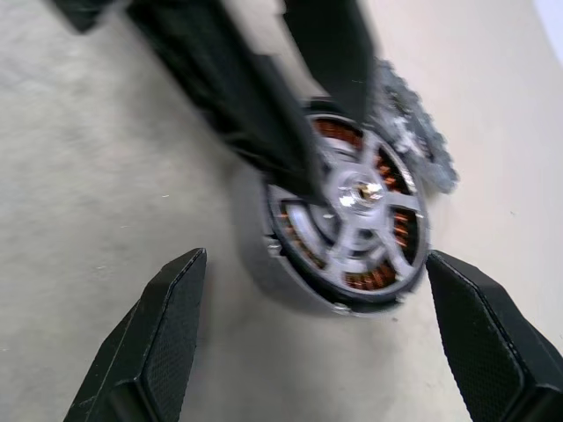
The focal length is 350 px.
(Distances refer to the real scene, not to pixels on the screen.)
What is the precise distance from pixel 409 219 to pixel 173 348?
108 millimetres

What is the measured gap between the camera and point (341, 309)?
11.8 centimetres

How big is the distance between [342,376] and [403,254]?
5.6cm

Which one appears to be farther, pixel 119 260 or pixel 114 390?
pixel 119 260

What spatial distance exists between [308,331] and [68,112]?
0.12m

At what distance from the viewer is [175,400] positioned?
74mm

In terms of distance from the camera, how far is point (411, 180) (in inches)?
5.95

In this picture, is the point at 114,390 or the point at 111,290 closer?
the point at 114,390

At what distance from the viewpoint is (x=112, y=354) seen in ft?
0.21

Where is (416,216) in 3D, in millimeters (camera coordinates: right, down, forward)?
(58, 2, 143)

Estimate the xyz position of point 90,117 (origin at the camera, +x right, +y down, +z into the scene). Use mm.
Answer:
(-68, -34, 125)

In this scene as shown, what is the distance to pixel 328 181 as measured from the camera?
127 mm

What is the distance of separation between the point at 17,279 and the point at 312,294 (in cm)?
8.9

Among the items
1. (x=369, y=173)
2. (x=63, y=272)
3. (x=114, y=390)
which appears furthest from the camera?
(x=369, y=173)

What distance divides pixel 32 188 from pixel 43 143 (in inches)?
0.65

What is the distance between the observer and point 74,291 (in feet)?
0.34

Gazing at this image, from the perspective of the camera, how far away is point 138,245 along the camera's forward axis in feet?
0.39

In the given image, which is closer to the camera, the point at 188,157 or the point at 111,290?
the point at 111,290

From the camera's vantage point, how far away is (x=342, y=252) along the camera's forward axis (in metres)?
0.12

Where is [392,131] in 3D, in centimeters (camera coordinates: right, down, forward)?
(5.6, -3.9, 16.8)

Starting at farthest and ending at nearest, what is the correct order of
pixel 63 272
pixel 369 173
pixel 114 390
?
1. pixel 369 173
2. pixel 63 272
3. pixel 114 390

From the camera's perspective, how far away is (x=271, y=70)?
86mm

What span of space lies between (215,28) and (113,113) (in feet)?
0.23
